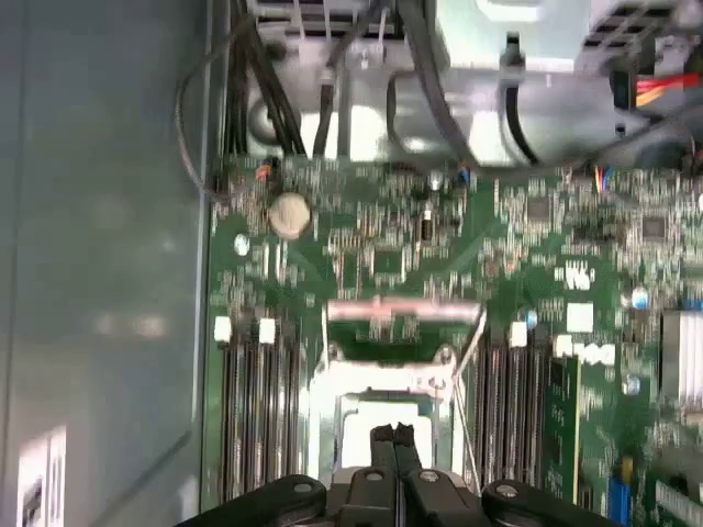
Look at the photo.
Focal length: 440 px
Query: the spot at pixel <557, 456> vs the spot at pixel <383, 77>, which is further away
Result: spot at pixel <383, 77>
Query: What's the length of the vector from the spot at pixel <430, 188> to the cpu cover at <326, 402>? Answer in centimetres. A rough figure will do. Digits only.
Result: 12
Query: How far into the scene is the spot at pixel <47, 325>, counting from the camera? Answer in centimetres. A rough figure will do. Digits only.
Result: 10
